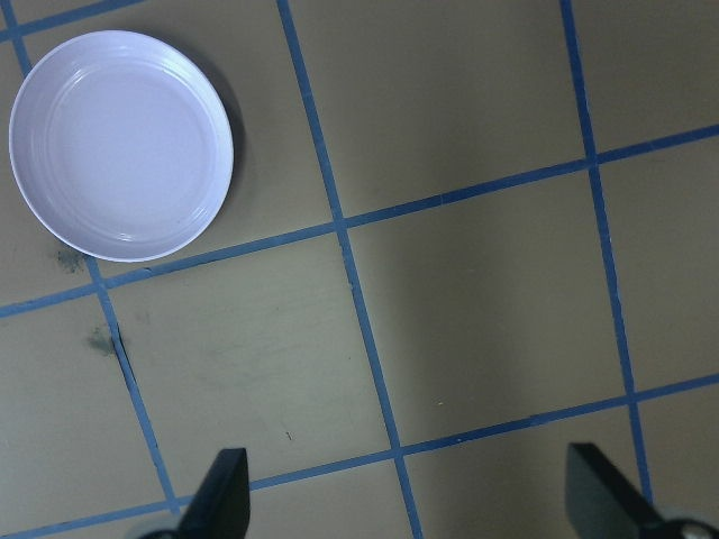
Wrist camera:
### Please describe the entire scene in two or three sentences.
A round, pale white or lavender plate rests on a beige surface divided into a grid by blue lines. The plate lies toward the upper left, and the rest of the surface is largely empty apart from a few dark smudges. Two dark gripper fingers are visible along the bottom edge.

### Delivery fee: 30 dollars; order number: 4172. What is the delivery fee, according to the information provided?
The delivery fee is 30 dollars.

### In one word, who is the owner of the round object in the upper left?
Unknown.

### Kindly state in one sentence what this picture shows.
The picture shows a pale round plate on a beige surface marked with a grid of blue lines, with dark gripper fingers at the bottom edge.

### Work out how far the lavender plate @ (120, 144) is from the camera's viewpoint. Answer in cm.
It's roughly 47.5 cm from the lens.

